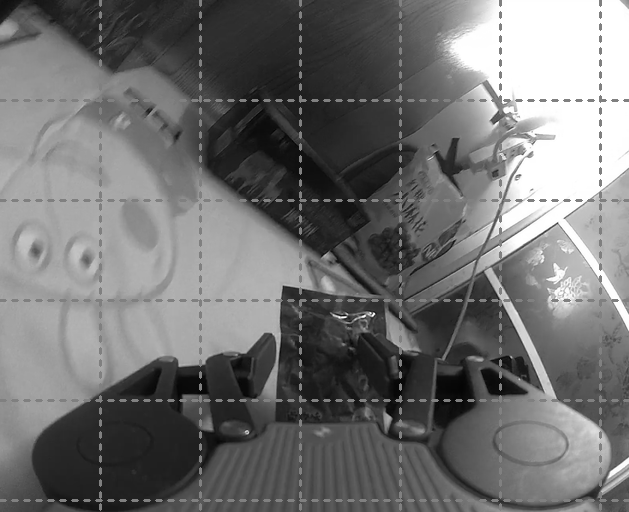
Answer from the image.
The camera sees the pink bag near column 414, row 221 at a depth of 49.3cm.
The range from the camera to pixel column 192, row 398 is 12.4cm.
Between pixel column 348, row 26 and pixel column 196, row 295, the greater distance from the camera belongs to pixel column 348, row 26.
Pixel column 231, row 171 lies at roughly 26.6cm from the camera.
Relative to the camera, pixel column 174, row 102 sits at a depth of 27.7cm.
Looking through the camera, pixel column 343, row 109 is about 40.5cm away.
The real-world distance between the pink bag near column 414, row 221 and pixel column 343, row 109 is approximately 22.5cm.
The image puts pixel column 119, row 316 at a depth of 11.4cm.
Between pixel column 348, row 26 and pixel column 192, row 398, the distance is 43.2cm.
